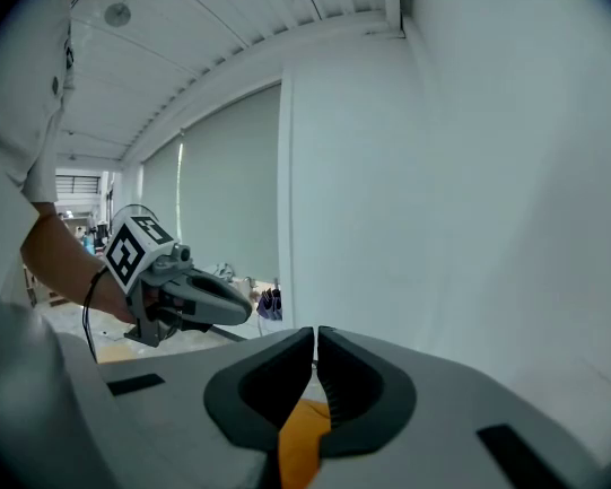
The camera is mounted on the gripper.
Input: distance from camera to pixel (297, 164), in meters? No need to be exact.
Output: From the lens, pixel (297, 164) is about 1.15 meters away.
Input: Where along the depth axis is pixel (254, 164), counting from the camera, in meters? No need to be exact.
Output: The depth of pixel (254, 164) is 1.52 meters.
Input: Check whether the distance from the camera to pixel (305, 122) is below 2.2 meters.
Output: yep
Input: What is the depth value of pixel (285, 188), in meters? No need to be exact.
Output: In this image, the depth of pixel (285, 188) is roughly 1.21 meters.
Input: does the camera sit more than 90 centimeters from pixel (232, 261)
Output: yep
